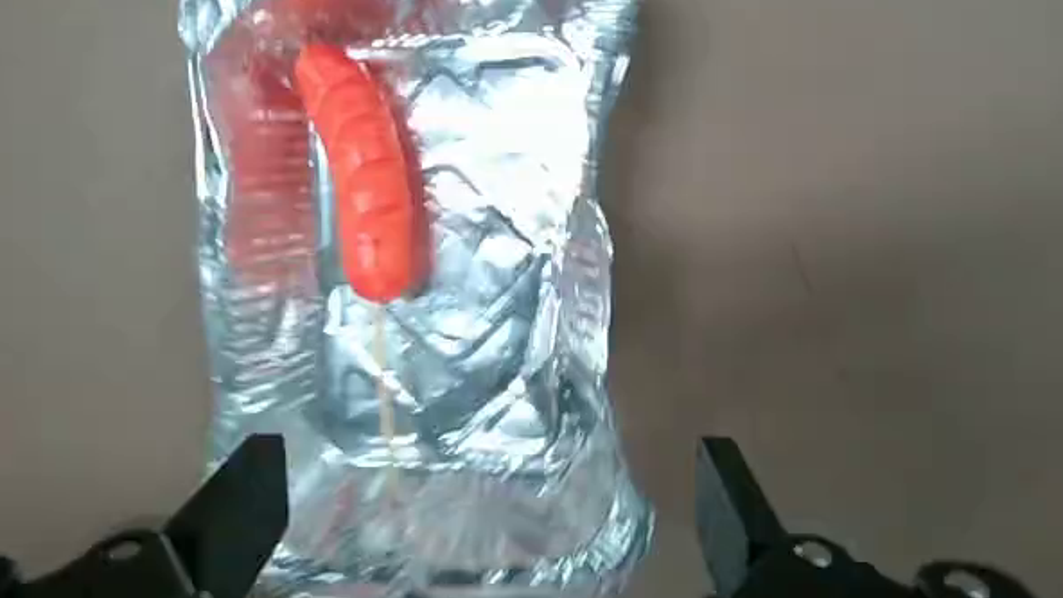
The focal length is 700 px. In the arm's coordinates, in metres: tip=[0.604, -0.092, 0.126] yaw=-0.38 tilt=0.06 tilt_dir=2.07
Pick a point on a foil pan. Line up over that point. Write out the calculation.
Foil pan: pixel (496, 316)
Spot straight below the gripper: (528, 330)
Gap right in the picture ≈ -0.012 m
Gap up in the picture ≈ 0.004 m
Picture right, in the arm's axes = (cos(yaw), sin(yaw)) = (cos(-0.38), sin(-0.38)) = (0.929, -0.371)
Picture up, in the arm's axes = (-sin(yaw), cos(yaw)) = (0.371, 0.929)
Move = gap right × picture right + gap up × picture up = -0.012 × (0.929, -0.371) + 0.004 × (0.371, 0.929) = (-0.010, 0.008) m
Target = tip + move = (0.604, -0.092) + (-0.010, 0.008) = (0.594, -0.084) m
Length of the move = √((-0.010)² + 0.008²) = 0.013 m
Lined up to begin with (within 0.02 m)? 0.013 < 0.02, so yes
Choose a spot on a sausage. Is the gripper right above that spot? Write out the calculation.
Sausage: pixel (370, 176)
Spot straight below the gripper: (528, 330)
Gap right in the picture ≈ -0.059 m
Gap up in the picture ≈ 0.057 m
Picture right, in the arm's axes = (cos(yaw), sin(yaw)) = (cos(-0.38), sin(-0.38)) = (0.929, -0.371)
Picture up, in the arm's axes = (-sin(yaw), cos(yaw)) = (0.371, 0.929)
Move = gap right × picture right + gap up × picture up = -0.059 × (0.929, -0.371) + 0.057 × (0.371, 0.929) = (-0.034, 0.075) m
Target = tip + move = (0.604, -0.092) + (-0.034, 0.075) = (0.570, -0.017) m
Length of the move = √((-0.034)² + 0.075²) = 0.082 m
Lined up (within 0.02 m)? 0.082 ≥ 0.02, so no
